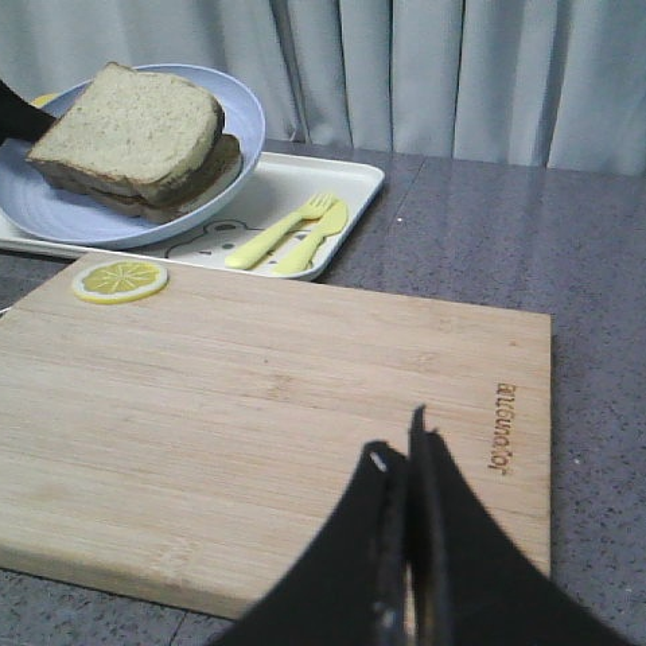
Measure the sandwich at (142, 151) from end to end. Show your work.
Real size ~ 12.4 cm
Endpoints: (98, 201), (201, 87)
Size in the image = sqrt((201 - 98)**2 + (201 - 87)**2) = 154 px
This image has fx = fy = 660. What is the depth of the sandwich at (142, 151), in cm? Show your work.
Depth = focal length * real size / size in the image = 660 * 12.4 / 154 = 53.1 cm
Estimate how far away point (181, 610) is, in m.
0.257
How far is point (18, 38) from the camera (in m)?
0.809
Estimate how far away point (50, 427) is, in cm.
31.9
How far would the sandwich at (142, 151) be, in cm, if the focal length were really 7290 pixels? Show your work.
Depth = focal length * real size / size in the image = 7290 * 12.4 / 154 = 587.0 cm
